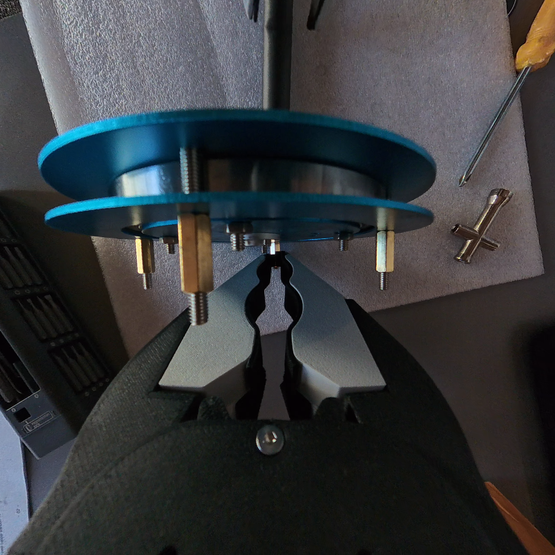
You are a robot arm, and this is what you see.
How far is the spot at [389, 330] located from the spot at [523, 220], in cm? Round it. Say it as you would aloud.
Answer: Eleven centimetres
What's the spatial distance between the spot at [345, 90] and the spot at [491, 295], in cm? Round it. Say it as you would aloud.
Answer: Sixteen centimetres
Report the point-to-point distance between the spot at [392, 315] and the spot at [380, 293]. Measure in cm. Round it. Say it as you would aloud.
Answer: Two centimetres
